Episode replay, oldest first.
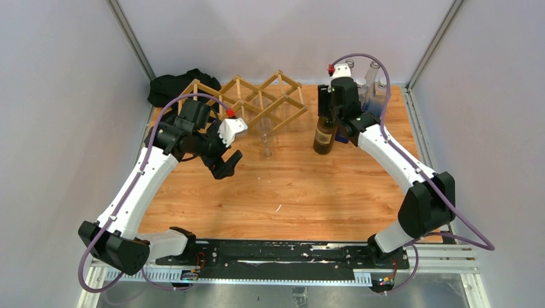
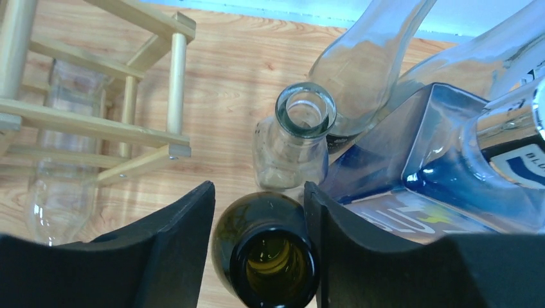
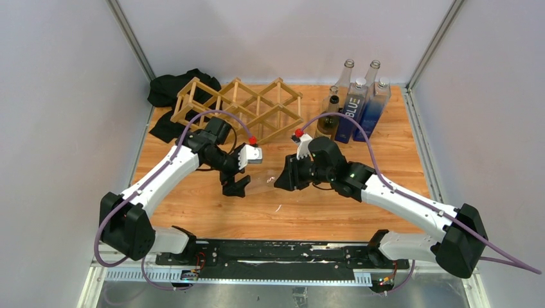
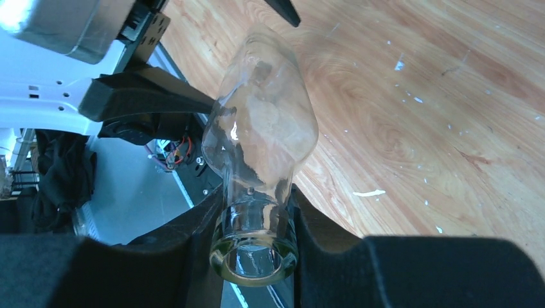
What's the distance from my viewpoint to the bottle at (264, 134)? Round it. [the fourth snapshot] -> 5 inches
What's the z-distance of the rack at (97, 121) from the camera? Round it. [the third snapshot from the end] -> 7 inches
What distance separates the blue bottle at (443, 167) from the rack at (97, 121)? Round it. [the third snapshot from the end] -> 8 inches
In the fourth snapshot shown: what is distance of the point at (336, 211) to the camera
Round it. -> 12 inches
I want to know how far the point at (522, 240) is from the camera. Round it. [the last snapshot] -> 9 inches
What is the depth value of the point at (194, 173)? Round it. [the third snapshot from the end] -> 15 inches
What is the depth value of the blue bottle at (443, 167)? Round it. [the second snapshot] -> 4 inches
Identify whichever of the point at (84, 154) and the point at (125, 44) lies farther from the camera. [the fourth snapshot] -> the point at (84, 154)
